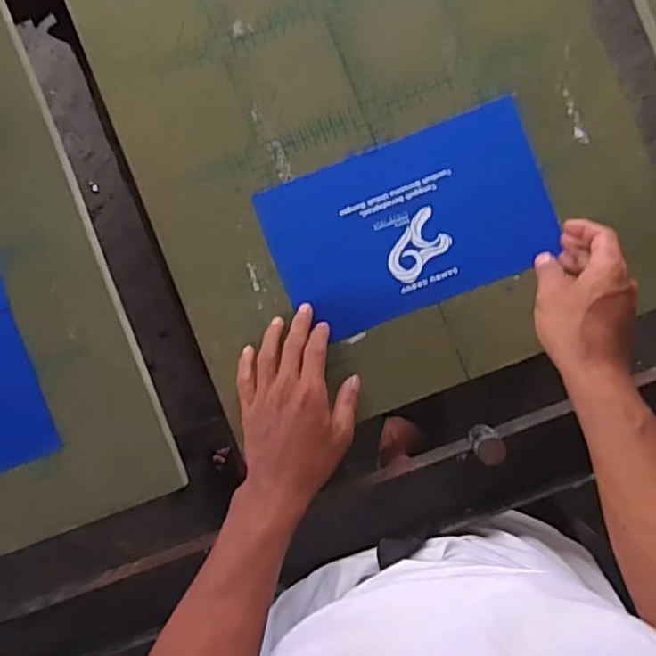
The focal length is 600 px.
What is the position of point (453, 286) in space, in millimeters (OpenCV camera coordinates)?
(116, -38, 559)

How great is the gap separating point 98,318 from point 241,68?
273 mm

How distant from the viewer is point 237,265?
1.866ft

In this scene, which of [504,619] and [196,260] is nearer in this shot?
[504,619]

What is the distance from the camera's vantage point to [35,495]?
56.9 centimetres

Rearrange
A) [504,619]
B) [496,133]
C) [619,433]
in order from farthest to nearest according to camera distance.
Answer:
[496,133], [619,433], [504,619]

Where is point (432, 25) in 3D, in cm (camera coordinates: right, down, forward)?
(9.7, -28.0, 55.8)

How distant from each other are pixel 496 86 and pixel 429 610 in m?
0.451

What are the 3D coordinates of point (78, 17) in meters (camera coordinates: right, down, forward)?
(-0.236, -0.295, 0.573)

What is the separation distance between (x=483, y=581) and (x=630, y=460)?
134mm

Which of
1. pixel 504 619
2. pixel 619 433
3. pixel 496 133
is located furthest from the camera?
pixel 496 133

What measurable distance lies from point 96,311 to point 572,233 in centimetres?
43.6

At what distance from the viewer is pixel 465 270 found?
1.830 ft

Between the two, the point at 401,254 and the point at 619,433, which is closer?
the point at 619,433

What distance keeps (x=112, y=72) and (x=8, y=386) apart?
12.43 inches

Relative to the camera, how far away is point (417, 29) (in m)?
0.559

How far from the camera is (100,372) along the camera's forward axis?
0.567m

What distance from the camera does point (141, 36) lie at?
0.564 m

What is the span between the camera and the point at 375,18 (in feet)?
1.846

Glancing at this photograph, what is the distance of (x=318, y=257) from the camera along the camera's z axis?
0.567 meters

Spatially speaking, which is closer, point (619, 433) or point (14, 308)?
point (619, 433)

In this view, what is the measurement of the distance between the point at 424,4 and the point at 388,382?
351 millimetres

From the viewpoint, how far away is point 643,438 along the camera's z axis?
40.5 centimetres
